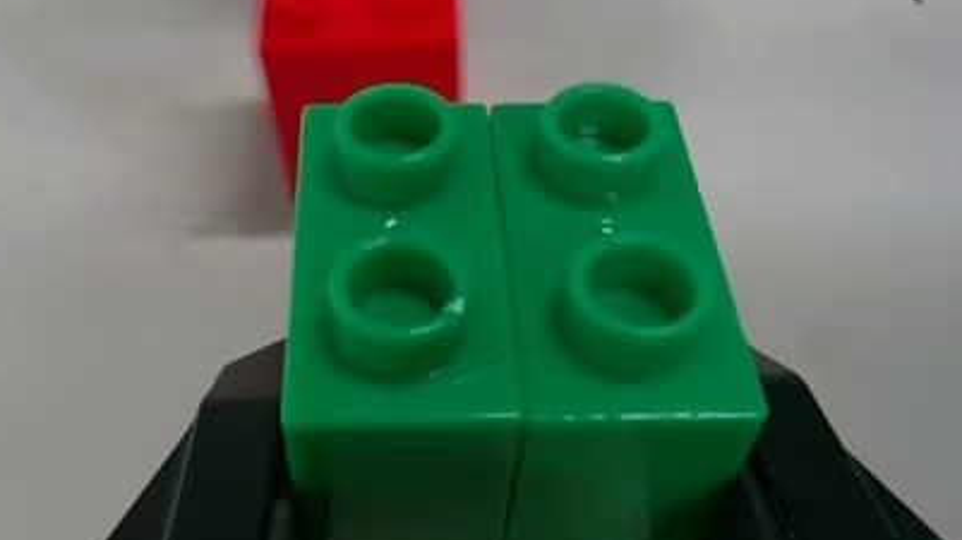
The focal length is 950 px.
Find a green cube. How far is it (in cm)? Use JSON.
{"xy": [399, 354], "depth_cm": 6.6}
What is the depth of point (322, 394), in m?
0.067
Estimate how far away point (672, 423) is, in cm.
6.6
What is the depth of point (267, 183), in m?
0.163
